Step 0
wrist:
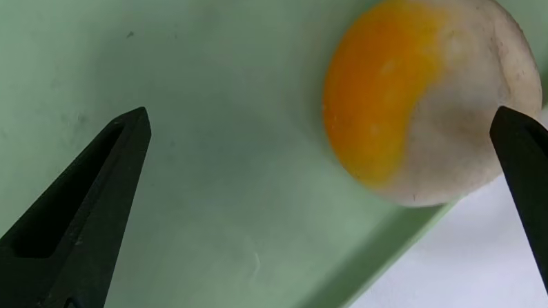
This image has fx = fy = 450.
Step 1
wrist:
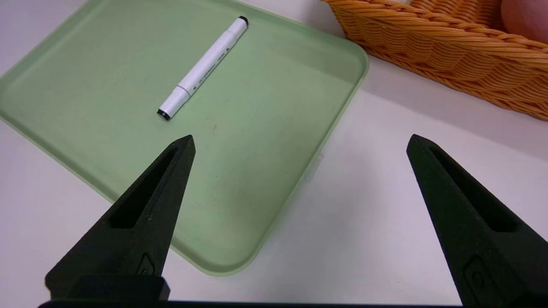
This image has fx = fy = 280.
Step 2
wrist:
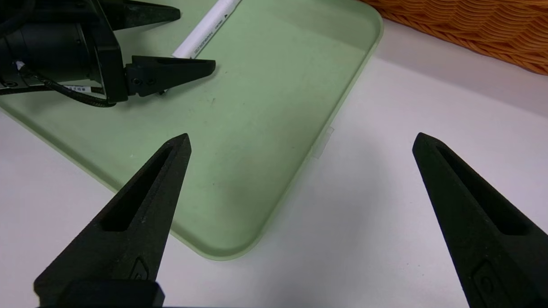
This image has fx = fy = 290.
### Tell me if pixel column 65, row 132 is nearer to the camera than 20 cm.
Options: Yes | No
No

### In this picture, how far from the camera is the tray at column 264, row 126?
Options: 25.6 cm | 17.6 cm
25.6 cm

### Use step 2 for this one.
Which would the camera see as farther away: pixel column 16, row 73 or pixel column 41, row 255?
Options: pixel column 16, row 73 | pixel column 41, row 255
pixel column 41, row 255

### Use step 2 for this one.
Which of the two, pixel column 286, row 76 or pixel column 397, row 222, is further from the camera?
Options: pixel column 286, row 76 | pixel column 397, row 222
pixel column 286, row 76

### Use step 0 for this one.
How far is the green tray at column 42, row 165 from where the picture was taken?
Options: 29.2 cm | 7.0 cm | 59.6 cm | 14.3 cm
14.3 cm

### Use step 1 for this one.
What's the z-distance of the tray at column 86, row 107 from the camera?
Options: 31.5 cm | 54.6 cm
31.5 cm

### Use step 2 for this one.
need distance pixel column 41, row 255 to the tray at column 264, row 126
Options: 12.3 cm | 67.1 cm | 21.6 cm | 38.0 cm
21.6 cm

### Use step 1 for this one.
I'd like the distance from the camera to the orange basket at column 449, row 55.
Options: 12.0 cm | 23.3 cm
23.3 cm

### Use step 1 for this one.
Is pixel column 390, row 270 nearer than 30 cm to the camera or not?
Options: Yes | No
Yes

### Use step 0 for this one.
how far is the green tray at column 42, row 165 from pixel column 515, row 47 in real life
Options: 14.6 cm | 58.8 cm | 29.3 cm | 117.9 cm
14.6 cm

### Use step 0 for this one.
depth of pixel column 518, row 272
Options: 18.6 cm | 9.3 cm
18.6 cm

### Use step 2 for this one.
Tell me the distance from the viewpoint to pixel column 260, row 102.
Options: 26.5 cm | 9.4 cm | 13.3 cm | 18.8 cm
26.5 cm

